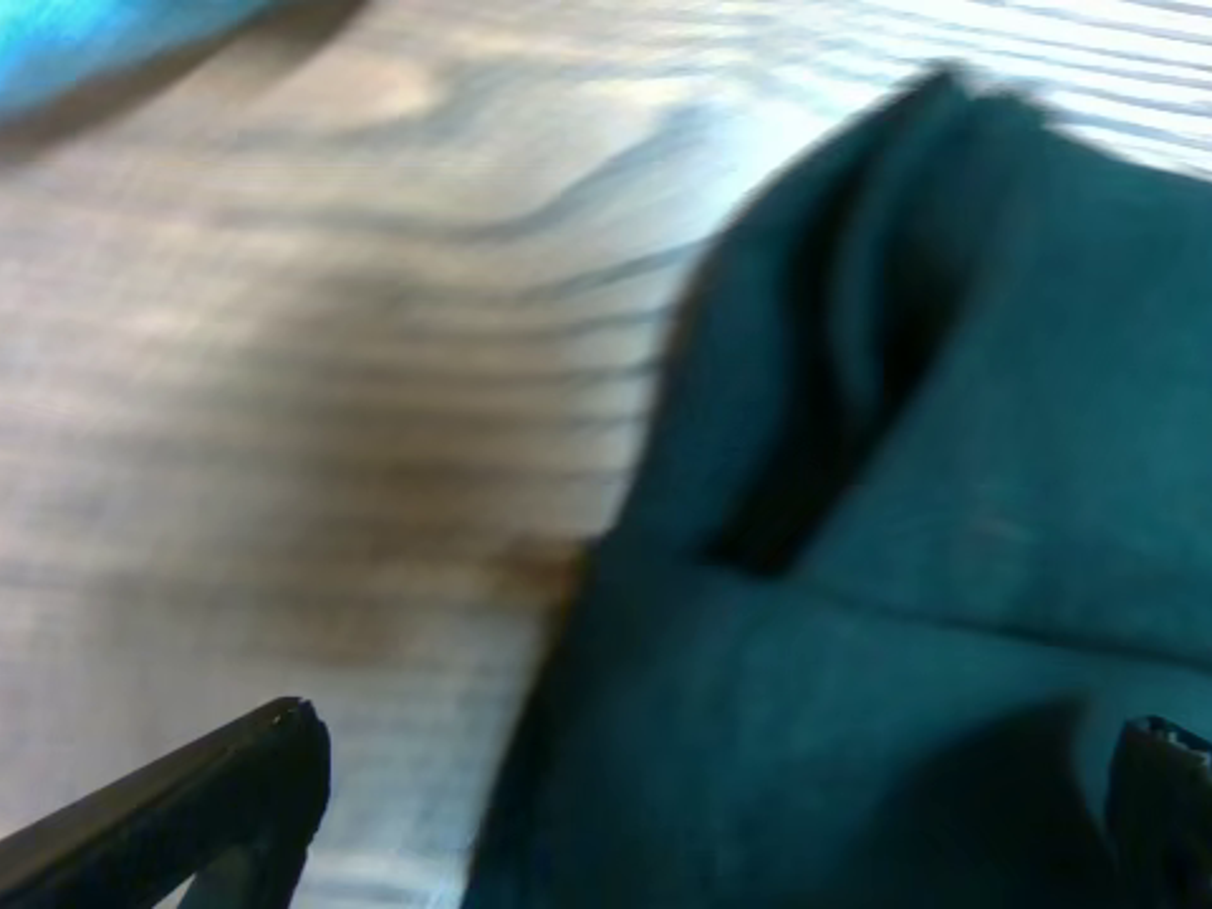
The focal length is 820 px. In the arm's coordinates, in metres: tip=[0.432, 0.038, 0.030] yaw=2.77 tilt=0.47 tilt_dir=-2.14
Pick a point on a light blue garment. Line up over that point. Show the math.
Light blue garment: pixel (6, 51)
Where the gripper would land: (697, 669)
Error right in the picture ~ -0.083 m
Error up in the picture ~ 0.080 m
Picture right, in the arm's axes = (cos(yaw), sin(yaw)) = (cos(2.77), sin(2.77)) = (-0.932, 0.363)
Picture up, in the arm's axes = (-sin(yaw), cos(yaw)) = (-0.363, -0.932)
Move = error right * picture right + error up * picture up = -0.083 * (-0.932, 0.363) + 0.080 * (-0.363, -0.932) = (0.048, -0.105) m
Target = tip + move = (0.432, 0.038) + (0.048, -0.105) = (0.480, -0.067) m
Distance to move = sqrt(0.048**2 + (-0.105)**2) = 0.115 m
Lined up to begin with (within 0.02 m)? 0.115 >= 0.02, so no
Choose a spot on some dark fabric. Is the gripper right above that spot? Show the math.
Dark fabric: pixel (1084, 475)
Where the gripper would land: (697, 669)
Error right in the picture ~ 0.063 m
Error up in the picture ~ 0.031 m
Picture right, in the arm's axes = (cos(yaw), sin(yaw)) = (cos(2.77), sin(2.77)) = (-0.932, 0.363)
Picture up, in the arm's axes = (-sin(yaw), cos(yaw)) = (-0.363, -0.932)
Move = error right * picture right + error up * picture up = 0.063 * (-0.932, 0.363) + 0.031 * (-0.363, -0.932) = (-0.070, -0.006) m
Target = tip + move = (0.432, 0.038) + (-0.070, -0.006) = (0.362, 0.032) m
Distance to move = sqrt((-0.070)**2 + (-0.006)**2) = 0.070 m
Lined up (within 0.02 m)? 0.070 >= 0.02, so no
